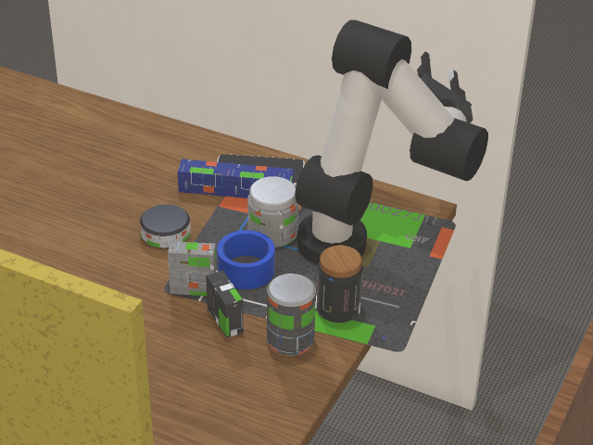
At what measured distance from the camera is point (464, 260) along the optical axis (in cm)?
273.3

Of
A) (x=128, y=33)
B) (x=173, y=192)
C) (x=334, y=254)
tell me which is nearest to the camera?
(x=334, y=254)

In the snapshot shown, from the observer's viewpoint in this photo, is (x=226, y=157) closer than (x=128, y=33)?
Yes

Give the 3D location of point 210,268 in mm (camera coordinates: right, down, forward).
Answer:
(-136, 73, 2040)

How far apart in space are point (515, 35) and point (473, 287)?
0.63 metres

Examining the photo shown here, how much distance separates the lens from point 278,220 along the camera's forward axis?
6.997 ft

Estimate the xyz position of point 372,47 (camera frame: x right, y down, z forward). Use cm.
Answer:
(11.8, -27.3, 200.2)

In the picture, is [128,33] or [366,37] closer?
[366,37]

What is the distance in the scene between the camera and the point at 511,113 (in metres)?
2.47

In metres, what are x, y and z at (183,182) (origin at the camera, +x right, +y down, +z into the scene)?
(-0.200, -0.071, 2.276)

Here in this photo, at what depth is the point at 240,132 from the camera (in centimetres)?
281.7

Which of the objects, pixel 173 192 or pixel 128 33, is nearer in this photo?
pixel 173 192

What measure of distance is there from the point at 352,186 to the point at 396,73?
19.2 centimetres

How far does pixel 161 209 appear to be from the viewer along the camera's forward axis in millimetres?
2196

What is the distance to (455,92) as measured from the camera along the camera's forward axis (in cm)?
225.8

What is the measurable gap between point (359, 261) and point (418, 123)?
9.60 inches

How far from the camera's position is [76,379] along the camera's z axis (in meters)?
1.28

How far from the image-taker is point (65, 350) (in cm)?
126.4

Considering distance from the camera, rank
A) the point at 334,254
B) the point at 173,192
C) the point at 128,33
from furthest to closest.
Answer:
the point at 128,33, the point at 173,192, the point at 334,254

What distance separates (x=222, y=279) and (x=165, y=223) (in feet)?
0.70

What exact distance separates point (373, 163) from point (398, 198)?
415mm

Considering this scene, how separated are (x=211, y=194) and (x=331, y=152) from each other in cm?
30.9

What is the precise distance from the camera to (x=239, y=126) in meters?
2.81
